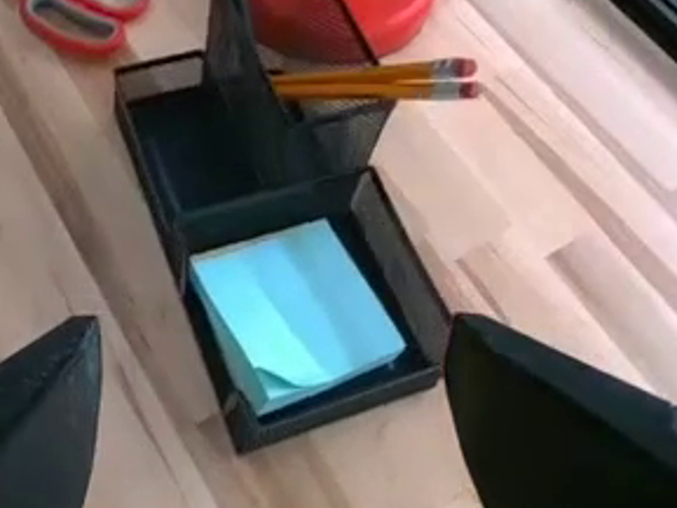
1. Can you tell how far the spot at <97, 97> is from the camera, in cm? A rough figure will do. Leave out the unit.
42
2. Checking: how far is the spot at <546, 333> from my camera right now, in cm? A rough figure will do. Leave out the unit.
42
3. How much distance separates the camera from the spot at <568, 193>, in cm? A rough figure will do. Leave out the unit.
47
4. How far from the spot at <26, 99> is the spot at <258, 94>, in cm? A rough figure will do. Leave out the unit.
16
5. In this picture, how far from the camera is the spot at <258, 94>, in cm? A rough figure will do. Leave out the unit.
35
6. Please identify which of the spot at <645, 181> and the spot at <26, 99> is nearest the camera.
spot at <26, 99>
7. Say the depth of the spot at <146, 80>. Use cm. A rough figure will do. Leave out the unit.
41
